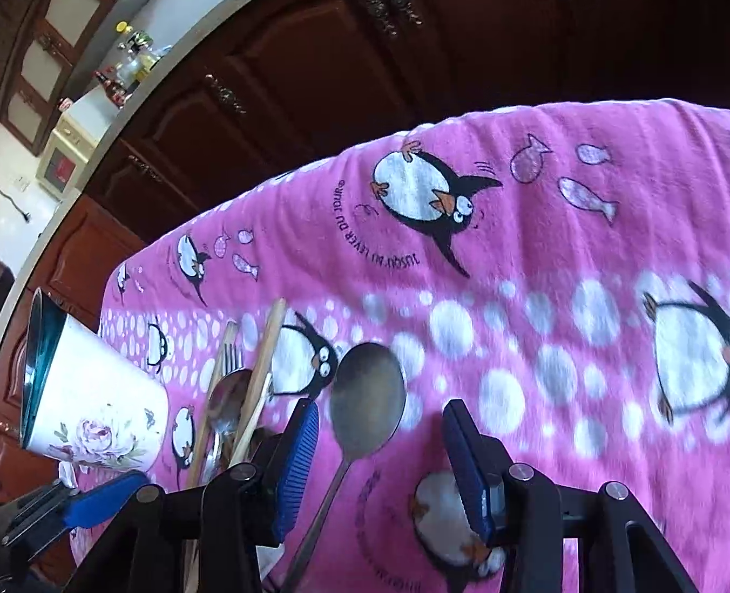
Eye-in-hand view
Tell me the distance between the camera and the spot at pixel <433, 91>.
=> About 24.1 inches.
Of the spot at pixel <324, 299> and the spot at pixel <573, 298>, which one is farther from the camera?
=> The spot at pixel <324, 299>.
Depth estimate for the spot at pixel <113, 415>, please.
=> About 7.1 inches.
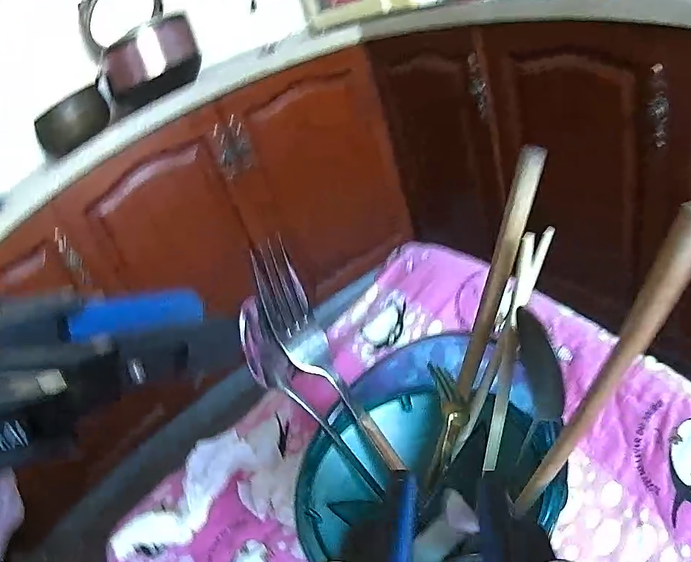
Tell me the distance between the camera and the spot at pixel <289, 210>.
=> About 46.6 inches.
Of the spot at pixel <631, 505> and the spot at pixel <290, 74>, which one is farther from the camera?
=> The spot at pixel <290, 74>.
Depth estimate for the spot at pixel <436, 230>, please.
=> About 52.1 inches.
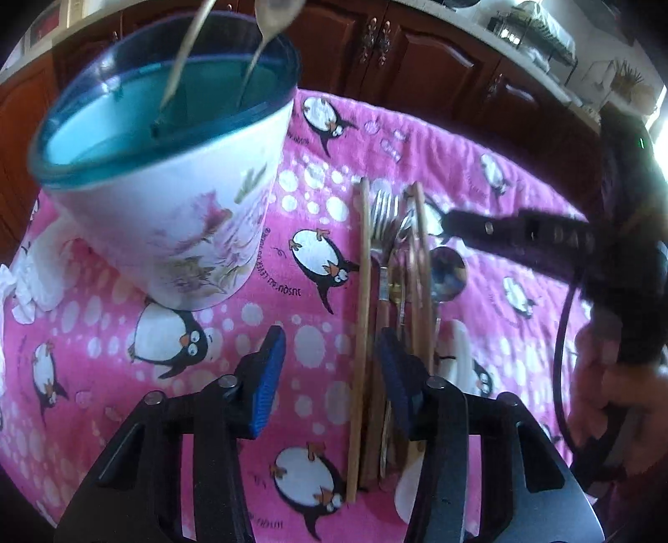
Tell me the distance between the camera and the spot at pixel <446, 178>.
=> About 8.9 inches.
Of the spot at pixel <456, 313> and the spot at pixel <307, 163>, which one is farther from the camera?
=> The spot at pixel <307, 163>.
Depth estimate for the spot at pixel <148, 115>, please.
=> About 3.7 inches.
